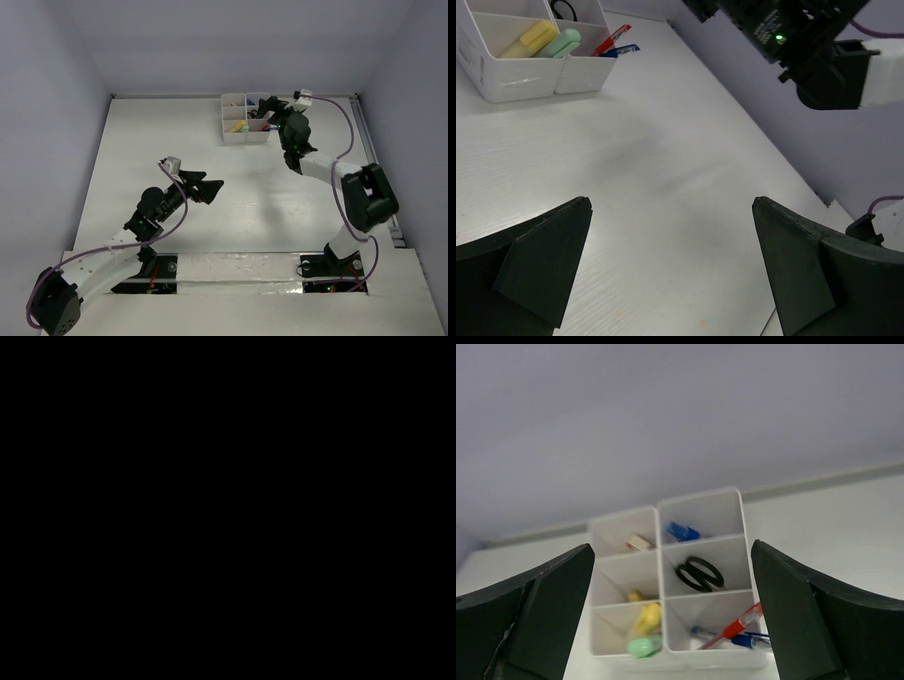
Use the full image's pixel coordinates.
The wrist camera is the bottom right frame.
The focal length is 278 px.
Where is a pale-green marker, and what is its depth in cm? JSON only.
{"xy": [643, 646], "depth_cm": 24.2}
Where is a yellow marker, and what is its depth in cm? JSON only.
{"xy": [646, 617], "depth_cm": 28.2}
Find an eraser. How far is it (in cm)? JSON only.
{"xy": [638, 542], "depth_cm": 35.6}
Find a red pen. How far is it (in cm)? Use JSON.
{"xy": [739, 625], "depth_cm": 24.9}
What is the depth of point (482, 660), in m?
0.07
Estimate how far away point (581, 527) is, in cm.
59.8
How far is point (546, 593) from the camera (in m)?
0.10
